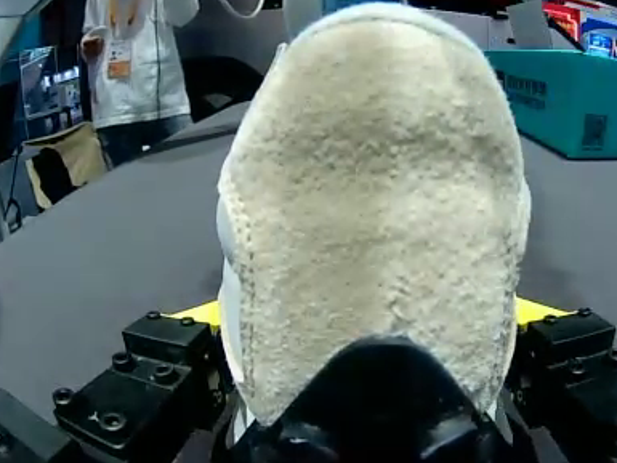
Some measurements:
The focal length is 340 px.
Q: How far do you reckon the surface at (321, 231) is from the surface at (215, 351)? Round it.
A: 2 inches
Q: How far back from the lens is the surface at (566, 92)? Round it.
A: 12 inches
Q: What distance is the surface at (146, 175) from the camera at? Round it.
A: 15 inches
